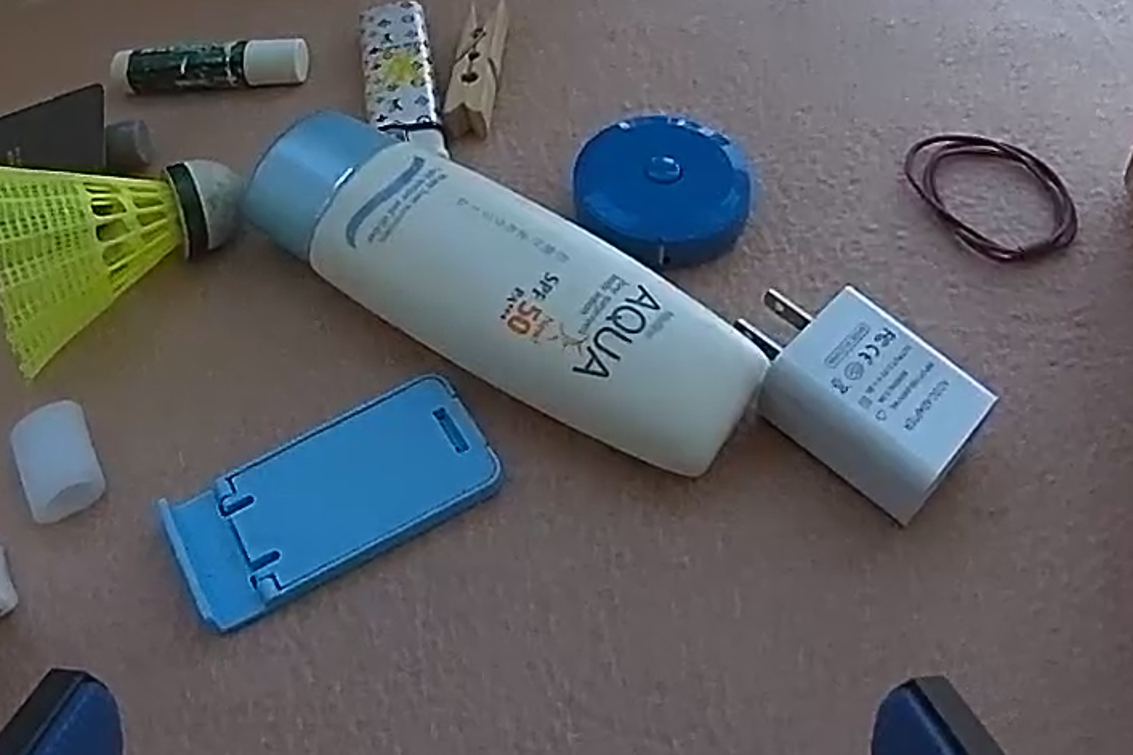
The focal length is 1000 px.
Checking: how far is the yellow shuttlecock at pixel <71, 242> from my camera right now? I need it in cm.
~24 cm
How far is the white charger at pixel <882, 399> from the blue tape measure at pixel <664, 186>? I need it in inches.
~3 in
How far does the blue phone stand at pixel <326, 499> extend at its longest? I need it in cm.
~8 cm
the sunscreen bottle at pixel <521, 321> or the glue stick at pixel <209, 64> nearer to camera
The sunscreen bottle
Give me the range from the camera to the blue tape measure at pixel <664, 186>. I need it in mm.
~261 mm
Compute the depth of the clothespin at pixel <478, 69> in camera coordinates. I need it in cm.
~30 cm
